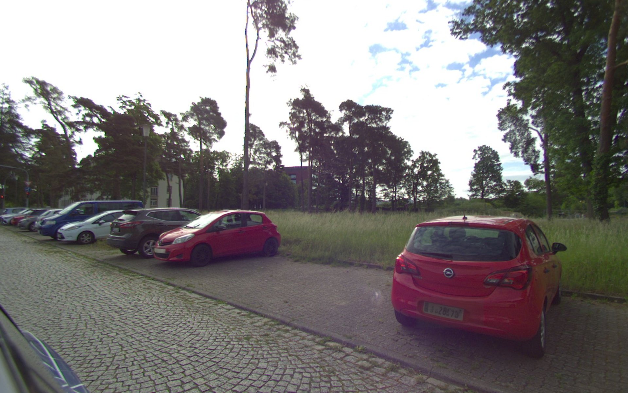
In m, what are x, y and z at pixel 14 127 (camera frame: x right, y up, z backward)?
(-56.12, 12.49, -62.23)

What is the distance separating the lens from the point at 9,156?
61.3 meters

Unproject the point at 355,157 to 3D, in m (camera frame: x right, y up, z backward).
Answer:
(7.60, 6.08, -53.58)

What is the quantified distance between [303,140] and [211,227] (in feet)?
150

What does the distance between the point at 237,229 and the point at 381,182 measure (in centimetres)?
5400

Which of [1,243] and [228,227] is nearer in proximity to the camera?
[228,227]

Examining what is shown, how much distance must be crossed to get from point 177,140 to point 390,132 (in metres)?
46.1

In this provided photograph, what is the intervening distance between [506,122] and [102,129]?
4945 centimetres

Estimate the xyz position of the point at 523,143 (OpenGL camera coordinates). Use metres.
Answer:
(27.74, 6.55, -42.16)

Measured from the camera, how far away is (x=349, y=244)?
32.9 ft

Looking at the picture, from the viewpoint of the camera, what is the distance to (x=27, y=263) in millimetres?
8923

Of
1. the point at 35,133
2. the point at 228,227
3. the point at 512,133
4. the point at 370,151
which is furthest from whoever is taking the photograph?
the point at 35,133

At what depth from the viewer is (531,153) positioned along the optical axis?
40.7 m

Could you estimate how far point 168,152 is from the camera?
254 feet

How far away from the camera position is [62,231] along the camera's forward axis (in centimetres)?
1421

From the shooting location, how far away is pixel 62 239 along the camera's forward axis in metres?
14.3

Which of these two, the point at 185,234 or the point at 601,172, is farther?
the point at 601,172

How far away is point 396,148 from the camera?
50.1 meters

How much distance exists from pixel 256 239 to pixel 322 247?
2119 millimetres

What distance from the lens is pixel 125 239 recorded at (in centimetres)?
992

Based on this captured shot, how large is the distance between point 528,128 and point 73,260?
4589cm

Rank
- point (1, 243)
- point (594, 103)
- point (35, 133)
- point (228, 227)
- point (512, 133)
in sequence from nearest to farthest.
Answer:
1. point (228, 227)
2. point (1, 243)
3. point (594, 103)
4. point (512, 133)
5. point (35, 133)

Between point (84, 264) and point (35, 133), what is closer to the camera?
point (84, 264)
